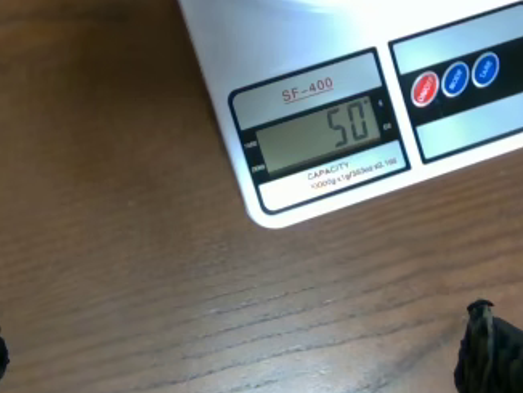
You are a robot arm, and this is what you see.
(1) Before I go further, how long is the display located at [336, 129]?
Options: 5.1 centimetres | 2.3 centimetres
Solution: 5.1 centimetres
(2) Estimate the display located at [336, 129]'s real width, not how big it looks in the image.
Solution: 2.0 centimetres.
